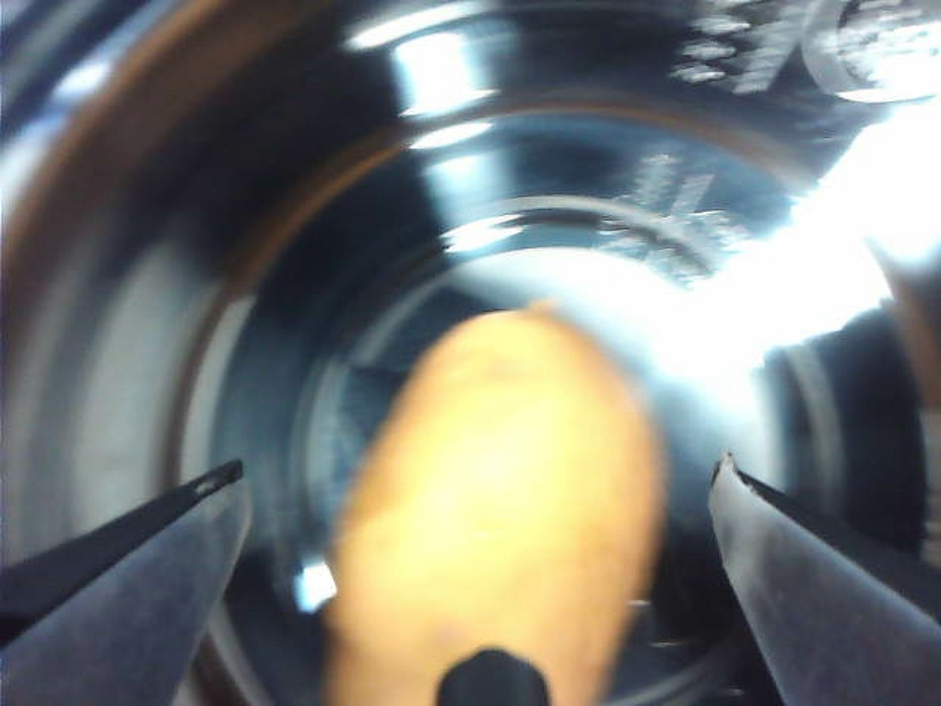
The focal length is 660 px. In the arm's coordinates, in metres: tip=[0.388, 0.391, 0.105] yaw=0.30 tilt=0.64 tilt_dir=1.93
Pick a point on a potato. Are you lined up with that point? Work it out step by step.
Potato: at (500, 515)
Spot straight below the gripper: (481, 479)
Gap right in the image ≈ 0.004 m
Gap up in the image ≈ -0.008 m
Image right, in the arm's axes = (cos(yaw), sin(yaw)) = (cos(0.30), sin(0.30)) = (0.955, 0.296)
Image up, in the arm's axes = (-sin(yaw), cos(yaw)) = (-0.296, 0.955)
Move = gap right × image right + gap up × image up = 0.004 × (0.955, 0.296) + (-0.008) × (-0.296, 0.955) = (0.006, -0.006) m
New position = tip + move = (0.388, 0.391) + (0.006, -0.006) = (0.394, 0.385) m
Distance to move = √(0.006² + (-0.006)²) = 0.008 m
Lined up (within 0.02 m)? 0.008 < 0.02, so yes
